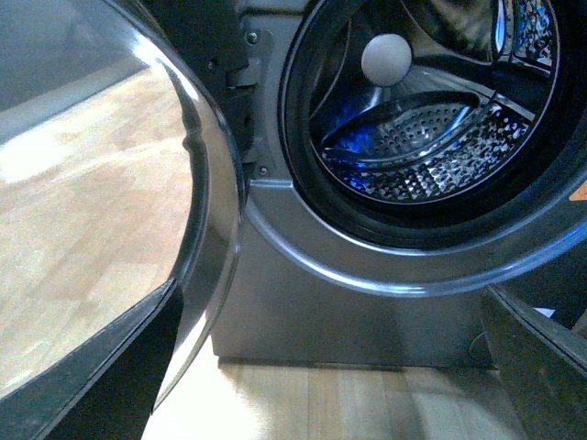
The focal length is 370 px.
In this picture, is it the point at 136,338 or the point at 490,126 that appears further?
the point at 490,126

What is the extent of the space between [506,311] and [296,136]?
0.373 meters

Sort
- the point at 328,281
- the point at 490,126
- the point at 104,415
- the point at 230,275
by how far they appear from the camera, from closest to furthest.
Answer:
the point at 104,415 < the point at 230,275 < the point at 328,281 < the point at 490,126

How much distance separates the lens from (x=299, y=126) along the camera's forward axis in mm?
428

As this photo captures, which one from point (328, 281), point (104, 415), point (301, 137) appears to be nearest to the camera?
point (104, 415)

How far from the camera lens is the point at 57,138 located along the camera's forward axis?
230 mm

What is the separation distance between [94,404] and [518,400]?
0.090 meters

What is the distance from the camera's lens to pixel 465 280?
544 mm

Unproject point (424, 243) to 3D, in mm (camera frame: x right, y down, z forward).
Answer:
(187, 26, 523)

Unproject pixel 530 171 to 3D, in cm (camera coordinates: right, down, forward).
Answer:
(31.6, -7.1, 48.3)

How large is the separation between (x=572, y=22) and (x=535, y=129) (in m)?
0.133

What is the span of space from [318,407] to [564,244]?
0.450 metres

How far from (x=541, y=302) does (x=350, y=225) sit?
1.085ft

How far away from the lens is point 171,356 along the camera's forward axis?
3.68 inches

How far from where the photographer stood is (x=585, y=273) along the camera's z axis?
52.5 centimetres

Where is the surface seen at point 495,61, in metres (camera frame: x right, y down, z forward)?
(0.418, -0.338, 0.749)

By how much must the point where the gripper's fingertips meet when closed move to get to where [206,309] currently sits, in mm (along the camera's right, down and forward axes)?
(-81, 50, 197)

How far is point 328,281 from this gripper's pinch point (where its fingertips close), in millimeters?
458

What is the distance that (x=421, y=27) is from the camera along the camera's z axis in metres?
0.745

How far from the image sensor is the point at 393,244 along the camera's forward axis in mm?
524

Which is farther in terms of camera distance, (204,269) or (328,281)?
(328,281)

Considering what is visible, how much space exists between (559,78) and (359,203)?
11.11 inches

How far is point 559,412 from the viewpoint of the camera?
0.240ft

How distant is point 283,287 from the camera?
561 mm

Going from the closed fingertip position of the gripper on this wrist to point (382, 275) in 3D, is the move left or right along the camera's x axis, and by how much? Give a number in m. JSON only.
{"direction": "right", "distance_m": 0.122}

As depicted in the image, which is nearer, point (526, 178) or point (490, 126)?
point (526, 178)

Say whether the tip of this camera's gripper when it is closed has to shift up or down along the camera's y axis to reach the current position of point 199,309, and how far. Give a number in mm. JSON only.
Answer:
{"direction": "down", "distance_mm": 51}
